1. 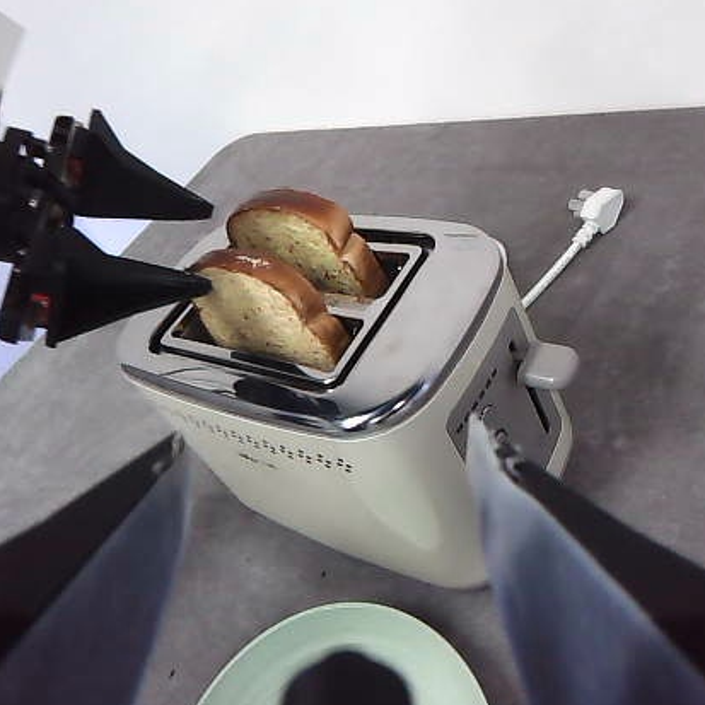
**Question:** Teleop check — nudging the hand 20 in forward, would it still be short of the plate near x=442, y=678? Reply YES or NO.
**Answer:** NO

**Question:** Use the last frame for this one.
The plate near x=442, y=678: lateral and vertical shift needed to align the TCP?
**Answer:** 2.4 in right and 11.1 in down

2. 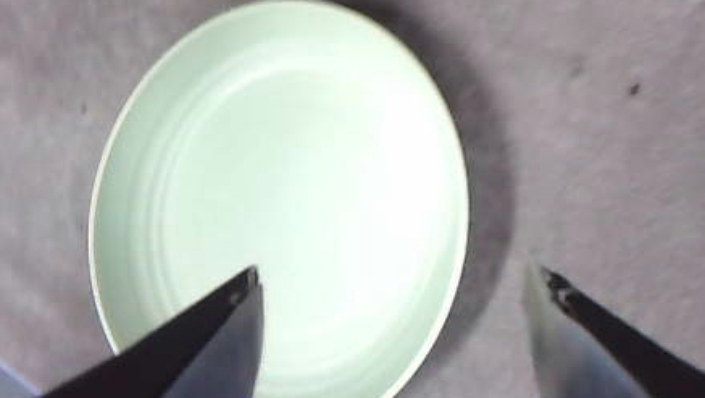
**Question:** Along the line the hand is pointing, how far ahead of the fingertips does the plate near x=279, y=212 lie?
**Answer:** 7.8 in

